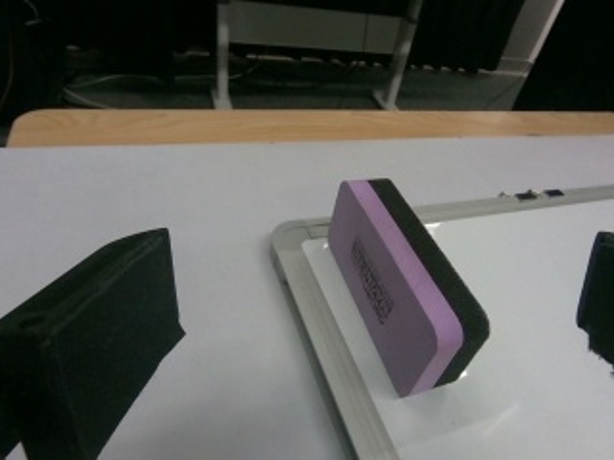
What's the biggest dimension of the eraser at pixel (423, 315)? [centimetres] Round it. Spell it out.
Eleven centimetres.
